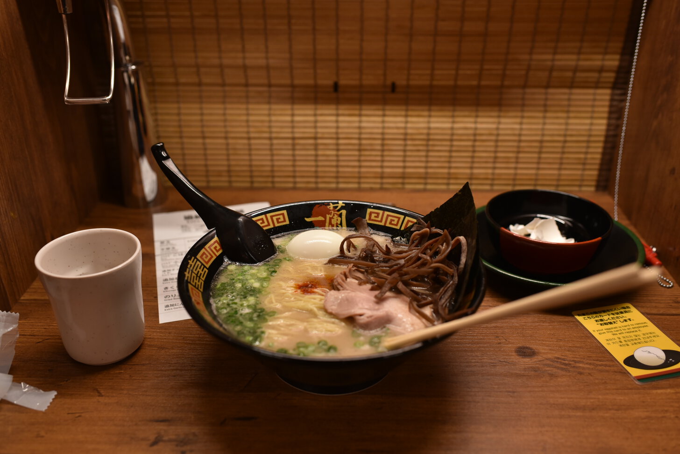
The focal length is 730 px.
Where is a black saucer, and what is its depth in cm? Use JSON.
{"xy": [605, 259], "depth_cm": 63.9}
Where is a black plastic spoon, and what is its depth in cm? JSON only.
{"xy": [220, 216], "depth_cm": 57.2}
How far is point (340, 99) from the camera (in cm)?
78.7
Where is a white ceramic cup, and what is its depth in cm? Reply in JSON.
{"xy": [95, 292], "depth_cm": 49.9}
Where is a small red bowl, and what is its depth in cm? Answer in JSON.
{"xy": [568, 222], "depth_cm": 67.8}
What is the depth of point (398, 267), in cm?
53.5
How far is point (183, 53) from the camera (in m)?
0.76
